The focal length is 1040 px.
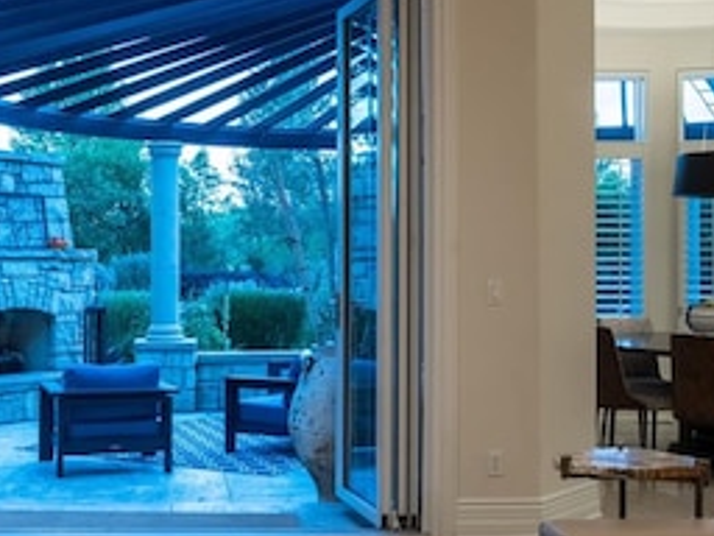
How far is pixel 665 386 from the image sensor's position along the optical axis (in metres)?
7.50

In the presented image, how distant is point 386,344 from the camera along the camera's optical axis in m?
5.31

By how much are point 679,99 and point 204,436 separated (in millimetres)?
4866

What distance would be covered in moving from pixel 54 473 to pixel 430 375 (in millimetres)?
3470

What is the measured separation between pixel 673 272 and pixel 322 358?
3475 millimetres

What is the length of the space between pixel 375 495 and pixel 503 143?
6.14 ft

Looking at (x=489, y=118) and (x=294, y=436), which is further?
(x=294, y=436)

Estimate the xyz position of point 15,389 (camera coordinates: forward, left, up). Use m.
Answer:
(10.88, 3.73, -1.33)

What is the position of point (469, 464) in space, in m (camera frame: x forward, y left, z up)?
(5.17, -0.52, -0.95)

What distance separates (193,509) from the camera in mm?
5931

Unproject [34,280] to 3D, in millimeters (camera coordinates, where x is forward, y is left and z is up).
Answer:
(12165, 3921, -155)

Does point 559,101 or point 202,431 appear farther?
point 202,431

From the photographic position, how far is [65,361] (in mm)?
12556

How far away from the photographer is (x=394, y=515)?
525cm

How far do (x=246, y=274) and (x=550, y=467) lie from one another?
1075 centimetres

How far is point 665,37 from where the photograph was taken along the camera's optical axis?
29.3 ft

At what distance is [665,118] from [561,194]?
4.05 metres

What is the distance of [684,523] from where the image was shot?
11.0 ft

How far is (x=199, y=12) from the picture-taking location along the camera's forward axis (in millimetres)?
6408

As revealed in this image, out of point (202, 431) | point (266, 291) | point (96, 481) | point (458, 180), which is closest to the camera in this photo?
point (458, 180)

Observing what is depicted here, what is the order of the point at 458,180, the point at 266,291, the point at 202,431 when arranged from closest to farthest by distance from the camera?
the point at 458,180
the point at 202,431
the point at 266,291

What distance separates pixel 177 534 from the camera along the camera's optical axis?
506cm

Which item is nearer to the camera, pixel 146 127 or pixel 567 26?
pixel 567 26
